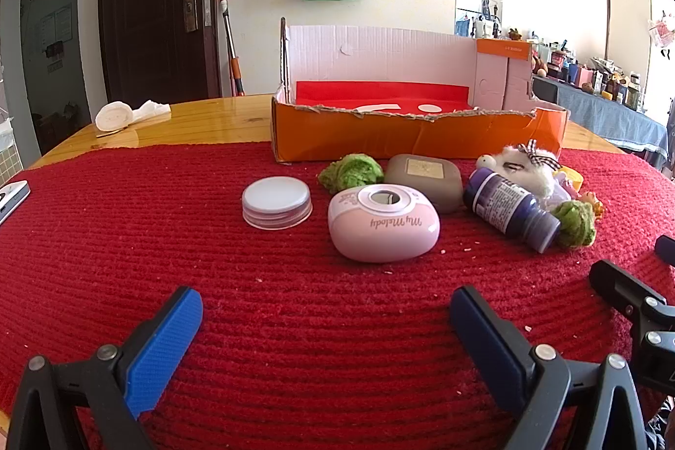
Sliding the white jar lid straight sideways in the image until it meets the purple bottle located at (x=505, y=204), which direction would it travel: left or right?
right
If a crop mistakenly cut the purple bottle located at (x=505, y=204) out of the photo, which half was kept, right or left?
left
